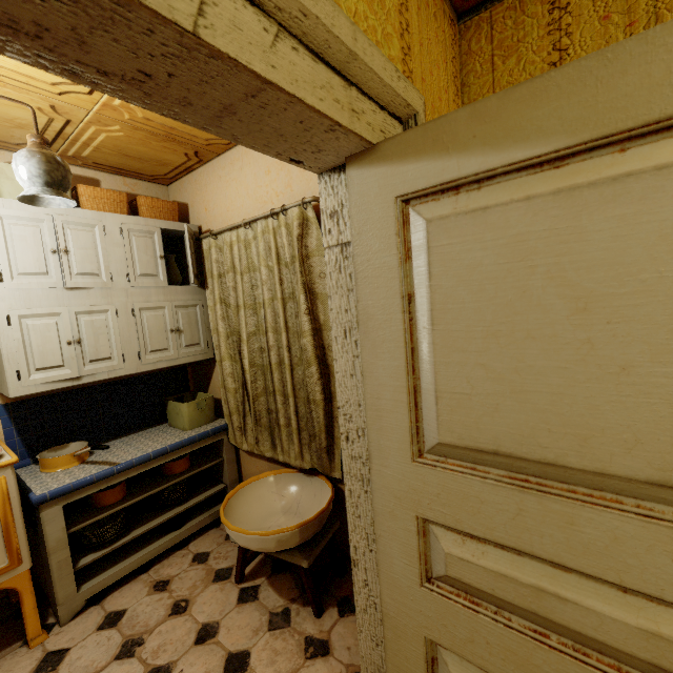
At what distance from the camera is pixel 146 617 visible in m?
1.97

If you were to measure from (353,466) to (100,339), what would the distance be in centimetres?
203

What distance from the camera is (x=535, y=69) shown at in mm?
1326

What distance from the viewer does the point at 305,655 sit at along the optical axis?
1680 millimetres

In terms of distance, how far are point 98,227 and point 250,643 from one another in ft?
8.64

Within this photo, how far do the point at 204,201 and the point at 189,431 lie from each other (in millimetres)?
1875

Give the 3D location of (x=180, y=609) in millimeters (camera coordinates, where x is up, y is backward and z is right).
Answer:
(-1627, -2006, -931)

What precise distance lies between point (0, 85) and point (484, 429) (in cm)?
260

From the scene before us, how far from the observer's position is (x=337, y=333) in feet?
3.44

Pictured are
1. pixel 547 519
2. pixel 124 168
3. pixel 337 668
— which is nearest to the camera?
pixel 547 519

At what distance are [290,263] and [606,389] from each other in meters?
1.75

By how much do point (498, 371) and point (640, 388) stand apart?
0.23m

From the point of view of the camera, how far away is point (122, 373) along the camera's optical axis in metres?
2.35

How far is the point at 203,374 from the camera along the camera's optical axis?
10.3 feet

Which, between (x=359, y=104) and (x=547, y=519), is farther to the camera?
(x=359, y=104)

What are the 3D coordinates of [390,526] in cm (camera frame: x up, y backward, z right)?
(-55, -98, 16)

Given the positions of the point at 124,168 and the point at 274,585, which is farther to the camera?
the point at 124,168

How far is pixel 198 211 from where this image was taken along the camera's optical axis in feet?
9.32

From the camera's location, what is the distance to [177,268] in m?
2.79

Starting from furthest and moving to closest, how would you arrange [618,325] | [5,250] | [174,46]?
[5,250]
[618,325]
[174,46]

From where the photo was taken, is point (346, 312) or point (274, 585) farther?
point (274, 585)

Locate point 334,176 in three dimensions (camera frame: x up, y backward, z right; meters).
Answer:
(0.47, -0.98, 0.00)

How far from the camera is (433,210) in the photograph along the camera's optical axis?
2.61ft
